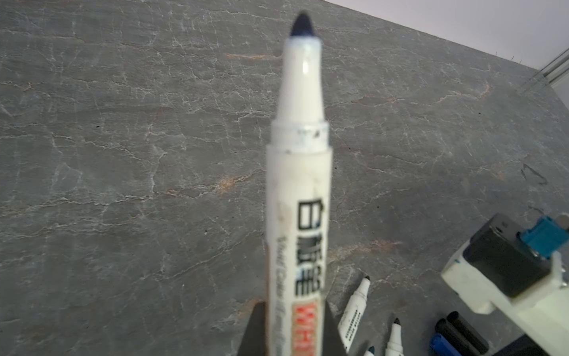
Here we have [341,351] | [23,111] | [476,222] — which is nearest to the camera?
[341,351]

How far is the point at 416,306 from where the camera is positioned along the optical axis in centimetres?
25.1

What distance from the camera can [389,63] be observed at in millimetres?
428

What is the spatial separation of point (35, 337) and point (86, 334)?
0.087ft

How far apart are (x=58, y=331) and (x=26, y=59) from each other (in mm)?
233

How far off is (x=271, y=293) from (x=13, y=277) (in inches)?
8.42

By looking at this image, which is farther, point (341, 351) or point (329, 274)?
point (329, 274)

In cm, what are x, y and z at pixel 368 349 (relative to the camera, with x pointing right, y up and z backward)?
(6.6, -12.7, -21.8)

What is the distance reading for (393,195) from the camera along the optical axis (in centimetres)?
30.1

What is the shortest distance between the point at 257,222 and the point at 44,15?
12.04 inches

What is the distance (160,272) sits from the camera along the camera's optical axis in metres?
0.203

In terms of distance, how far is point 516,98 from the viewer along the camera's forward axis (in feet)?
1.648

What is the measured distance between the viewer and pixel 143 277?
0.198 m

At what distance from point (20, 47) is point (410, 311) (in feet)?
1.423

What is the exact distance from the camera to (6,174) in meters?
0.202

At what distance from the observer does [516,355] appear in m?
0.183

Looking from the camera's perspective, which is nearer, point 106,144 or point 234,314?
point 234,314

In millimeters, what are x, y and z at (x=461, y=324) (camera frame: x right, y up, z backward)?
(158, -121, -243)

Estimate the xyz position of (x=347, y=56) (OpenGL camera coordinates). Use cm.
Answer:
(9.7, 17.3, -40.2)

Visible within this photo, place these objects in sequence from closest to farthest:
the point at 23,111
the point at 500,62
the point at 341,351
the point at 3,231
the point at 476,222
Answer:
the point at 341,351 < the point at 3,231 < the point at 23,111 < the point at 476,222 < the point at 500,62

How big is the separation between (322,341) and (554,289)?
14.8 centimetres

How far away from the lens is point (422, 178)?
0.328 m

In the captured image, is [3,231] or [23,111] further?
[23,111]
